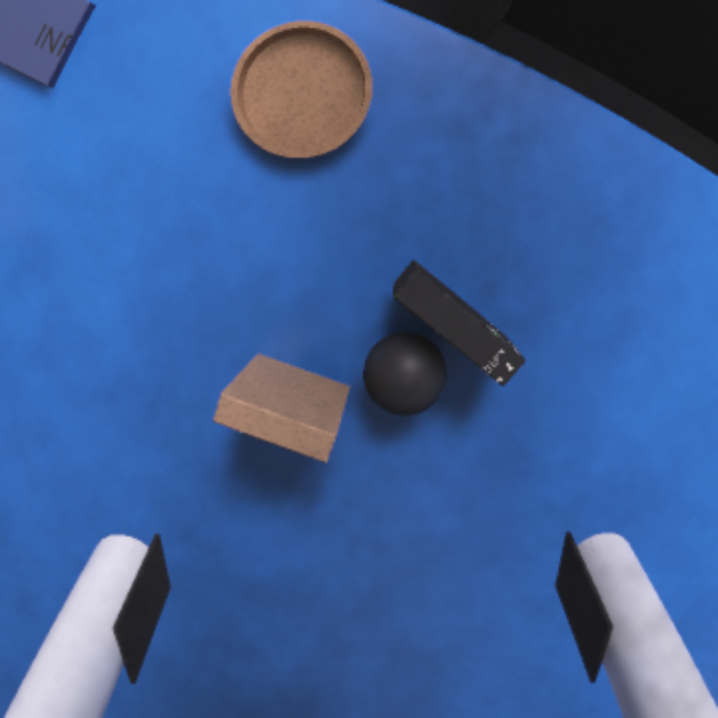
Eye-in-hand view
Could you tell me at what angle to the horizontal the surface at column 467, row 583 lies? 0 deg
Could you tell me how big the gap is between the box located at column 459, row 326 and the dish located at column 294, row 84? 6.5 cm
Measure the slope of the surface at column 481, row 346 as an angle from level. 0 deg
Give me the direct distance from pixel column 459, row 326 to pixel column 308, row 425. 7.6 cm
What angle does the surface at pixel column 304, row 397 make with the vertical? 0 deg
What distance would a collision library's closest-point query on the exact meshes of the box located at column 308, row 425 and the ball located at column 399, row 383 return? 1.0 cm
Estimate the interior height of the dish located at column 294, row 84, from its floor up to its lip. 0.9 cm
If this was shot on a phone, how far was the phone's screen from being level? 14 deg
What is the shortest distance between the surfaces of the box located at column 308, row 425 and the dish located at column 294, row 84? 10.0 cm
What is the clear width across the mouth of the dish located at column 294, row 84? 6.1 cm
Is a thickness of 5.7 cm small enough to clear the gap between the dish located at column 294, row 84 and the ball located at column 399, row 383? yep
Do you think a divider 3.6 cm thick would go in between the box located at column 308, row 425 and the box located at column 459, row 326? yep
